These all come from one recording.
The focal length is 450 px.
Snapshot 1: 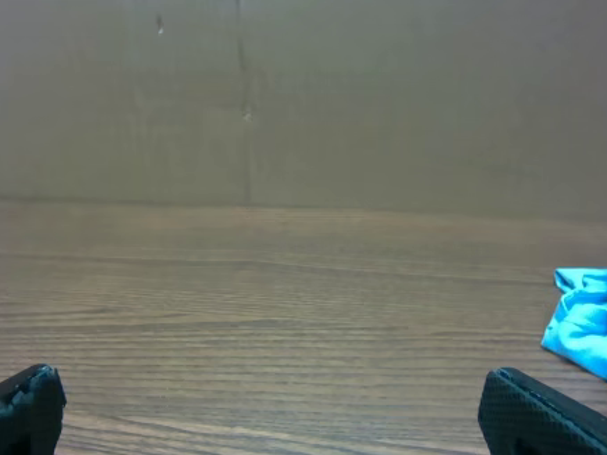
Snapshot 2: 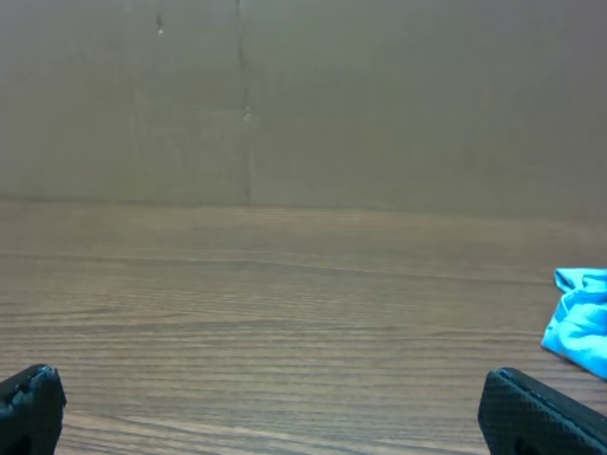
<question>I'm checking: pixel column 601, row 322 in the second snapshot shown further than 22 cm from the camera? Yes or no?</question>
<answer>yes</answer>
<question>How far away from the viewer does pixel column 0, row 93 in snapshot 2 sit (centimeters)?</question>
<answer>59.7 cm</answer>
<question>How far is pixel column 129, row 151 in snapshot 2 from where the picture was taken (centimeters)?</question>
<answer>62.2 cm</answer>
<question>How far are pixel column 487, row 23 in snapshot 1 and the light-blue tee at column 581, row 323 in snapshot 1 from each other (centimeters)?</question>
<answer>34.2 cm</answer>
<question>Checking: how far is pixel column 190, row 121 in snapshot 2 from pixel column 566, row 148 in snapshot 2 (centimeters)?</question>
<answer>48.1 cm</answer>
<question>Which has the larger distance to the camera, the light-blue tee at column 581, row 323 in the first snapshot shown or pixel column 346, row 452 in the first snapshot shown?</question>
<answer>the light-blue tee at column 581, row 323 in the first snapshot shown</answer>
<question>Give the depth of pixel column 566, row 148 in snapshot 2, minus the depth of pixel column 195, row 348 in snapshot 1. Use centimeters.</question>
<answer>20.2 cm</answer>
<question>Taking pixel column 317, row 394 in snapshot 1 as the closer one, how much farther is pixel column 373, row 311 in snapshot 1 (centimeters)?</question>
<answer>9.3 cm</answer>
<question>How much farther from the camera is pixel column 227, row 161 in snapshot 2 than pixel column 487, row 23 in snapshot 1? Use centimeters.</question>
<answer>9.6 cm</answer>
